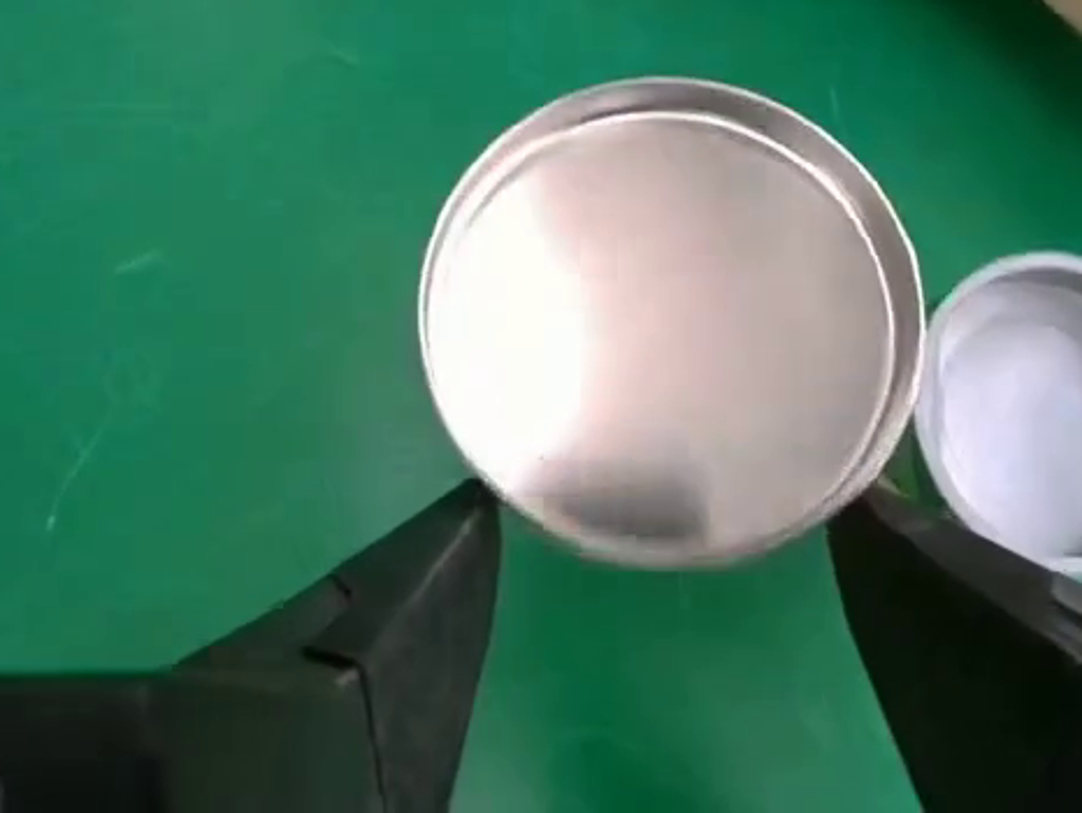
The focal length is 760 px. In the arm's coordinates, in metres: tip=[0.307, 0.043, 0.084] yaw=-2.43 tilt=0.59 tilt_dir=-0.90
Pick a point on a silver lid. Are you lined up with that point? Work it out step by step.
Silver lid: pixel (655, 305)
Where the gripper would land: (684, 521)
Error right in the picture ~ -0.006 m
Error up in the picture ~ 0.029 m
Picture right, in the arm's axes = (cos(yaw), sin(yaw)) = (cos(-2.43), sin(-2.43)) = (-0.757, -0.653)
Picture up, in the arm's axes = (-sin(yaw), cos(yaw)) = (0.653, -0.757)
Move = error right * picture right + error up * picture up = -0.006 * (-0.757, -0.653) + 0.029 * (0.653, -0.757) = (0.023, -0.018) m
New position = tip + move = (0.307, 0.043) + (0.023, -0.018) = (0.330, 0.025) m
Distance to move = sqrt(0.023**2 + (-0.018)**2) = 0.029 m
Lined up (within 0.02 m)? 0.029 >= 0.02, so no
